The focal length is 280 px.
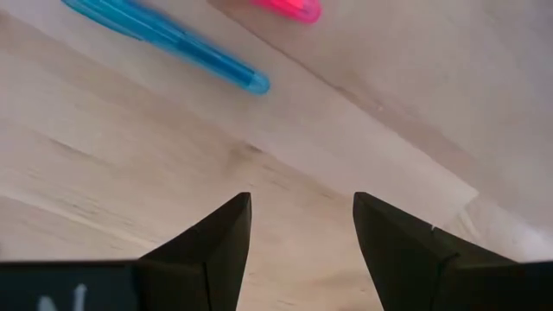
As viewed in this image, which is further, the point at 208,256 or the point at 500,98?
the point at 500,98

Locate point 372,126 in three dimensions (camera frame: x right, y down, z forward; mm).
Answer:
(49, -16, 144)

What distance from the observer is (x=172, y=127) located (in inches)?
5.33

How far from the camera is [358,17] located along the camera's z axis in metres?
0.12

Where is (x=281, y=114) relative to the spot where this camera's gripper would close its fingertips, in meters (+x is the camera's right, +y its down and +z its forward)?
(-0.009, -0.040, 0.027)

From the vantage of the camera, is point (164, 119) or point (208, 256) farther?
point (164, 119)

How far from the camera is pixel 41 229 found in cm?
15.9

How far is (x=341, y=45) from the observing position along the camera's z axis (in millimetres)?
124

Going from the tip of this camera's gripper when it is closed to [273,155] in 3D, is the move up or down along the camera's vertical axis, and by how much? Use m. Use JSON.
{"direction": "up", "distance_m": 0.020}

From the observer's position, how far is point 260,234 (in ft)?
0.57

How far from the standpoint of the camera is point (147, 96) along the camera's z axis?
0.418 ft

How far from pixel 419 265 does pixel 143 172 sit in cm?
13.3

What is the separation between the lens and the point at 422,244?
0.212 ft

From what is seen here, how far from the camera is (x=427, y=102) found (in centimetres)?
14.1

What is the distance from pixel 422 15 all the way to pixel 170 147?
5.18 inches

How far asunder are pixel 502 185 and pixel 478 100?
0.217 ft

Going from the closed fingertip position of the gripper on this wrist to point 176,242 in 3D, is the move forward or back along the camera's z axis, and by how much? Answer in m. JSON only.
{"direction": "back", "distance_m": 0.044}

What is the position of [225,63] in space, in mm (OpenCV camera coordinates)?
(-23, -40, 119)

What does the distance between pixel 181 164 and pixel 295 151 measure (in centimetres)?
6.0

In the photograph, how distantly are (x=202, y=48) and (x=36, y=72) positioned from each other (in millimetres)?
73

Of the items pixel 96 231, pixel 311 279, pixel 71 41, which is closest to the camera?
pixel 71 41

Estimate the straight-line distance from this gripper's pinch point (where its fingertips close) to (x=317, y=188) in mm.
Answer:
53

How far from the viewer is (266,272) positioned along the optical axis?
0.19 m

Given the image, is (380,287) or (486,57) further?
(486,57)

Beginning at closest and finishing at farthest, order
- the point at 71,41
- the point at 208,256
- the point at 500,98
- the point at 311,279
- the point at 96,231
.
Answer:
1. the point at 208,256
2. the point at 71,41
3. the point at 500,98
4. the point at 96,231
5. the point at 311,279

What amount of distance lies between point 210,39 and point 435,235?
0.11 meters

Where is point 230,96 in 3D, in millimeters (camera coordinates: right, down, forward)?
(-23, -29, 130)
